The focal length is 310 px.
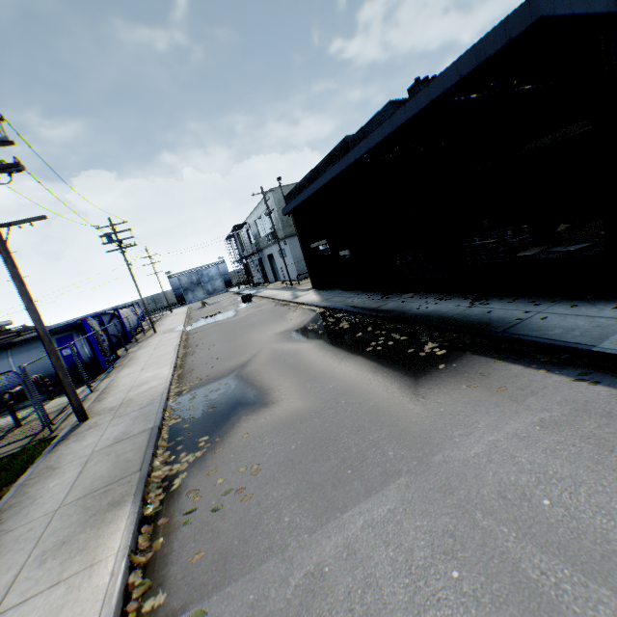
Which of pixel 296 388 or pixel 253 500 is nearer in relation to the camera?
pixel 253 500

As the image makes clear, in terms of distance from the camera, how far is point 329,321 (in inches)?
526

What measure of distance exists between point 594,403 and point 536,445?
1.25 metres

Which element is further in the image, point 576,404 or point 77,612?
point 576,404

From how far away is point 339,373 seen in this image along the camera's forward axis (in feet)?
25.7

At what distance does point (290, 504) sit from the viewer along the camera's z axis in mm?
4176

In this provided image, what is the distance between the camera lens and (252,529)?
396 cm

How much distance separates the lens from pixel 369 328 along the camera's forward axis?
10.7 meters

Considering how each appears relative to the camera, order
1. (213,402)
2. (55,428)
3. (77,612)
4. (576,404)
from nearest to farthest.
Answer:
(77,612) → (576,404) → (213,402) → (55,428)

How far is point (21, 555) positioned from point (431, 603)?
5.60 m

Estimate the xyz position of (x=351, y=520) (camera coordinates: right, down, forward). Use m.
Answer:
(0.51, 2.52, 3.68)

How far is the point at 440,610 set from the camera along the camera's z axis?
2600 mm

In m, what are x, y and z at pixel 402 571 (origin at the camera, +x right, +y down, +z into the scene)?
(0.91, 2.53, 2.98)

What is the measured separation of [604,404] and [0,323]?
291 feet

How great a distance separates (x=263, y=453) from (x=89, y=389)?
421 inches

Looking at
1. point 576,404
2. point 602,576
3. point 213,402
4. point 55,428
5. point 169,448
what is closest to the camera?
point 602,576

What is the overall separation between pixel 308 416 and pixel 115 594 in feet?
12.1

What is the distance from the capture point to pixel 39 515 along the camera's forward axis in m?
5.32

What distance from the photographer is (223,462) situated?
5.59 m

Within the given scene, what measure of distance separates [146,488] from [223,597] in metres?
2.75

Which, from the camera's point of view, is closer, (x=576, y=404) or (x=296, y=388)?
(x=576, y=404)

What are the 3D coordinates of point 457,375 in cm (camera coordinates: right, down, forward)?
(294, 132, 610)

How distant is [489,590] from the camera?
2633 millimetres
